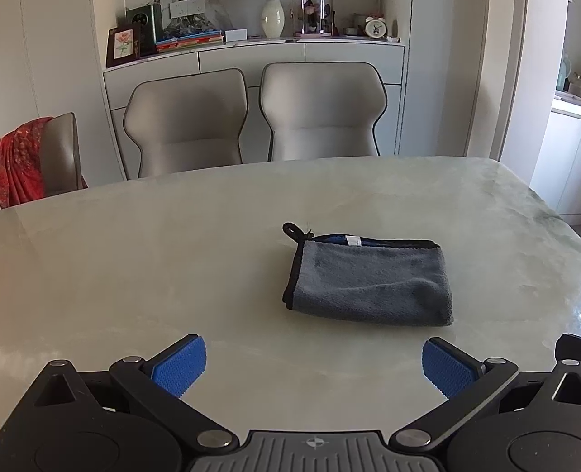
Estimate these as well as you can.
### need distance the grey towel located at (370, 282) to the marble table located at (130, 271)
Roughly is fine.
34 cm

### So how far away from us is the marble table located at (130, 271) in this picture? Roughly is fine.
46 cm

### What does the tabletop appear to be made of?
Polished stone, possibly marble.

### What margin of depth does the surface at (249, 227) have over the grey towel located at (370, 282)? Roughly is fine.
14 cm

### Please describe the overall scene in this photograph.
A large, pale table with a glossy surface fills most of the view, and a folded grey cloth with black edging lies on it. Grey chairs stand along the far side, one of them with a red patterned fabric draped over it, and behind them is a white cabinet holding a vase, a small clock and other items. The two gripper fingers with blue pads are visible at the bottom of the image.

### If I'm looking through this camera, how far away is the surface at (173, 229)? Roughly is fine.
54 cm

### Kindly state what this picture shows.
The picture shows a folded grey cloth with dark trim on a large, pale table, with a robotic gripper in the foreground and chairs and a white cabinet in the background.

